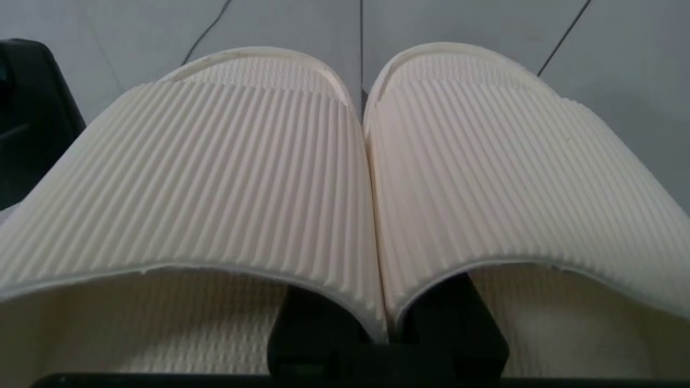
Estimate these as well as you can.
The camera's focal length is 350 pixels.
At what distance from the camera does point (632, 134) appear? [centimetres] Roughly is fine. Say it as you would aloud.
Twenty-five centimetres.
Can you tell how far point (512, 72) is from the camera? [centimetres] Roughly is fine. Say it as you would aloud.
Sixteen centimetres.
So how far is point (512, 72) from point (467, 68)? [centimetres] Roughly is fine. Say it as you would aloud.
Two centimetres.
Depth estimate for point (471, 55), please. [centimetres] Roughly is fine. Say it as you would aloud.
Seventeen centimetres.
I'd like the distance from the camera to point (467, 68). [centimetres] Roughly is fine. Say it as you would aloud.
Seventeen centimetres.
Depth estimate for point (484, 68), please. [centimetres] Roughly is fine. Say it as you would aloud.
Seventeen centimetres.
